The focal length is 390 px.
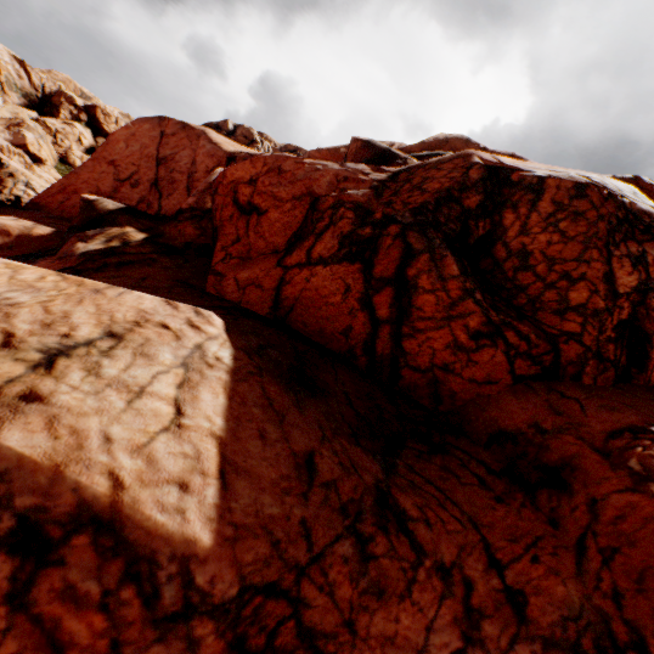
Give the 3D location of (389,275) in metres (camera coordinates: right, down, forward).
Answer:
(1.81, -1.51, 11.00)

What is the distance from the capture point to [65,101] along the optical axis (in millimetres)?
52927

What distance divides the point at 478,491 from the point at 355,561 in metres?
3.16

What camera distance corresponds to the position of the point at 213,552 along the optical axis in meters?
5.00

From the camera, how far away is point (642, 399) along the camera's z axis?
9687 mm

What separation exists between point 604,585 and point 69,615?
8.10m

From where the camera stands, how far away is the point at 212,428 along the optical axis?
235 inches

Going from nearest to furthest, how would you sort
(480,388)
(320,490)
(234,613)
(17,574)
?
(17,574), (234,613), (320,490), (480,388)

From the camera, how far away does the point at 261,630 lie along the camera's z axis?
5312mm

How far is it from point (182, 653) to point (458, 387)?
7.95m

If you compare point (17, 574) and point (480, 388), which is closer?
point (17, 574)

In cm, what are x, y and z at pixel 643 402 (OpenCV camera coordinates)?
(795, 188, 947)

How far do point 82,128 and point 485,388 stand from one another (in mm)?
63149

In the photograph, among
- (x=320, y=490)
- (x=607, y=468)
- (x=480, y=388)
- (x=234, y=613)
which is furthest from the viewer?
(x=480, y=388)

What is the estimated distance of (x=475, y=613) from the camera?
662 cm

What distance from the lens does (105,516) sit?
471 cm

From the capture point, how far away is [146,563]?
15.6 feet

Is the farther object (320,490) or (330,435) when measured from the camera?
(330,435)

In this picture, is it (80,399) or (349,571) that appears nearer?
(80,399)

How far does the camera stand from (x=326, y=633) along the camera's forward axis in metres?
5.88

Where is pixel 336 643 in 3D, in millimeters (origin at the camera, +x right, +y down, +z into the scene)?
(150, 4536, 5865)

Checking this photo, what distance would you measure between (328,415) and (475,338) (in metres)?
4.87

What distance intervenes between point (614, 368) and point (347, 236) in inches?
325
